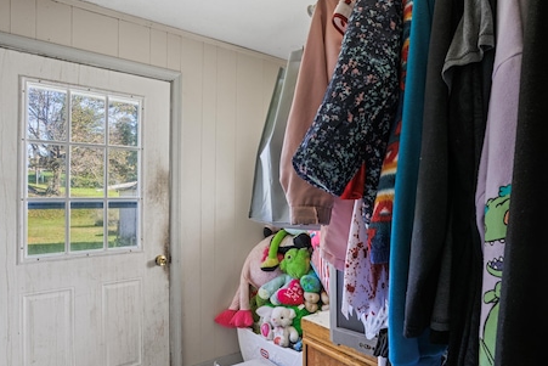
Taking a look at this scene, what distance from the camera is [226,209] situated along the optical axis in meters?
2.45

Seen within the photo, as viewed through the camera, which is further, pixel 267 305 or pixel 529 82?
pixel 267 305

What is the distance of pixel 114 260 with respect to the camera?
2061 millimetres

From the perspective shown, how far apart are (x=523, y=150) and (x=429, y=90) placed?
0.20 m

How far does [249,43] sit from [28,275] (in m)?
1.84

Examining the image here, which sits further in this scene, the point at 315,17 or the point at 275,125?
the point at 275,125

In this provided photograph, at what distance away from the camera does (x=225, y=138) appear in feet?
8.03

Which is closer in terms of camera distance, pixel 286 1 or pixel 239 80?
pixel 286 1

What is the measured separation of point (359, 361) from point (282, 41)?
1.97 metres

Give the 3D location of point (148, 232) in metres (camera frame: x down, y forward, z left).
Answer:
(0.31, 2.16, 0.73)

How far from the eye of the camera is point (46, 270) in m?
1.89

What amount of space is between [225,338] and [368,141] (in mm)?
2163

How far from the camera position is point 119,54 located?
2119mm

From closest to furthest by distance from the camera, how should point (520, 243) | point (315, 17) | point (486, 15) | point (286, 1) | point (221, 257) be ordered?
point (520, 243)
point (486, 15)
point (315, 17)
point (286, 1)
point (221, 257)

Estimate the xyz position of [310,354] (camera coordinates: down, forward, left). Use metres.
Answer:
(0.73, 1.44, -0.16)

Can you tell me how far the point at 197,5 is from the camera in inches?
78.0

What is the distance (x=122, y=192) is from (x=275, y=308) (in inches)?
43.8

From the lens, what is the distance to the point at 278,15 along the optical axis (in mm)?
2031

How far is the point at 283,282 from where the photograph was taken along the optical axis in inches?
87.8

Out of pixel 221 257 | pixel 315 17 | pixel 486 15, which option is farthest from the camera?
pixel 221 257

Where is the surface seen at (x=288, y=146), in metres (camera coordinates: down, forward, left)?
(-0.07, 0.72, -0.03)

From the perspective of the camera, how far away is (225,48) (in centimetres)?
245

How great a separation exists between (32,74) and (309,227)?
1.78m
